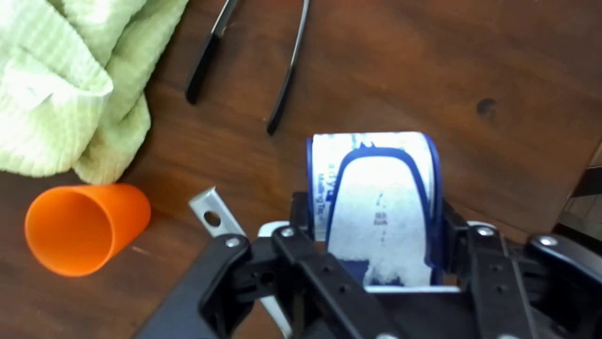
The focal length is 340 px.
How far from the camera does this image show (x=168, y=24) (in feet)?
1.07

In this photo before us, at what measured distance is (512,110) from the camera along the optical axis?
1.087 ft

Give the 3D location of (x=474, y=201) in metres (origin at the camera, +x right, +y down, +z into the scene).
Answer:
(0.171, 0.031, 0.345)

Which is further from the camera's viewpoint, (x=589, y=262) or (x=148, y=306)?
(x=148, y=306)

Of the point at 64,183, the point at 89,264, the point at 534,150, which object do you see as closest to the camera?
the point at 89,264

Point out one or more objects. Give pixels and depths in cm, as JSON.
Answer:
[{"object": "masking tape", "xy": [381, 202], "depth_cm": 14.8}]

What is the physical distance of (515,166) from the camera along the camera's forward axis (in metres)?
0.34

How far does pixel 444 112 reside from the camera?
33.5 cm

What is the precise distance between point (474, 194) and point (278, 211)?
0.20 meters

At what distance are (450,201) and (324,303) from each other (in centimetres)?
29.9

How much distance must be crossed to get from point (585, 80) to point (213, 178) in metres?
0.37

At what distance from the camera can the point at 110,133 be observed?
32.6 cm

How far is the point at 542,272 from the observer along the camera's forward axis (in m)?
0.11

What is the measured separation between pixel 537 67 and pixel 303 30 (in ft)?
0.73

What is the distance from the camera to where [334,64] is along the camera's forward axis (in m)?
0.34

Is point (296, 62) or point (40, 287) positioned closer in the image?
point (296, 62)

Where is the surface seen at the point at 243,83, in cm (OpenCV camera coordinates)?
(-5.9, -8.7, 34.2)

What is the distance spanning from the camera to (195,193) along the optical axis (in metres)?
0.36
